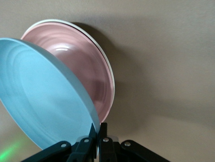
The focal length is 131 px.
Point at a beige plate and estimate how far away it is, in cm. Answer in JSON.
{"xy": [112, 79], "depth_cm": 19.4}
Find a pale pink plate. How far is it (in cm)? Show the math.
Location: (84, 64)
Opposite edges: (40, 21), (113, 98)
Span in the image = √((113 − 40)² + (98 − 21)²) = 106 px
Actual span ≈ 15.8 cm
Depth = focal length × actual span ÷ span in the image = 131 × 15.8 ÷ 106 = 19.5 cm
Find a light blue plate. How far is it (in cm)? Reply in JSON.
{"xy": [43, 94], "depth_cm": 18.2}
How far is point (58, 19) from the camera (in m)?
0.195
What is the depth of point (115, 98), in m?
0.234
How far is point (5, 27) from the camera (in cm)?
26.1
